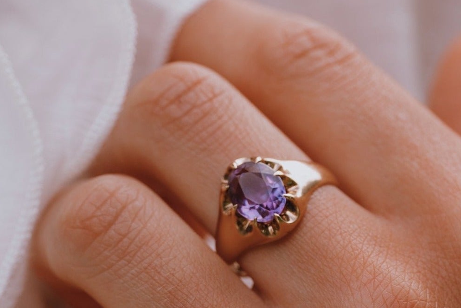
The breadth of the purple gemstone ring at (264, 202) is about 20 mm.
The depth of the purple gemstone ring at (264, 202) is 259 mm.
